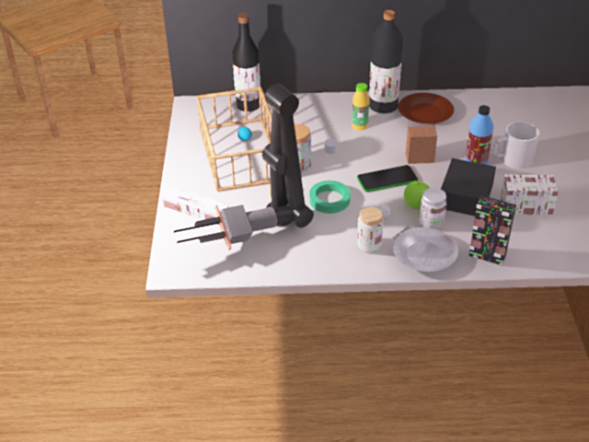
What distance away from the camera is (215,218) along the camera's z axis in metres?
2.10

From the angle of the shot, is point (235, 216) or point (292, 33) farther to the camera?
point (292, 33)

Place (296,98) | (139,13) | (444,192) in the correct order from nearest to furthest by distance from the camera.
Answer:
(296,98)
(444,192)
(139,13)

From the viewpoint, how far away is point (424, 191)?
2.16 meters

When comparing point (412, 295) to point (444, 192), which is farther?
point (412, 295)

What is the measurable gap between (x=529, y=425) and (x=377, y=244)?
1.00 m

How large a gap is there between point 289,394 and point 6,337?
3.376 feet

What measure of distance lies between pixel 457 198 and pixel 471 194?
36mm

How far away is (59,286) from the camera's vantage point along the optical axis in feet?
10.54

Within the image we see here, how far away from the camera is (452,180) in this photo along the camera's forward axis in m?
2.25

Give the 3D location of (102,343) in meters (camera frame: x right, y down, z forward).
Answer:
(-0.670, 0.426, 3.003)

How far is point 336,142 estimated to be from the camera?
7.996ft

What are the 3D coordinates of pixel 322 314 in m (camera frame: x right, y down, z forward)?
(0.101, 0.335, 3.088)

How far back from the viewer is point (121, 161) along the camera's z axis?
378.3 cm

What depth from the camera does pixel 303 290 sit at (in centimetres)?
206.7

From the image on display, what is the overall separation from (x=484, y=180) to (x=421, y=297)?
0.98 meters

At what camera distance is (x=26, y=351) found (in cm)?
298.1

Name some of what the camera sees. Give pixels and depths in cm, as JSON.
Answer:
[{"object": "bottle", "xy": [479, 136], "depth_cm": 231.8}]
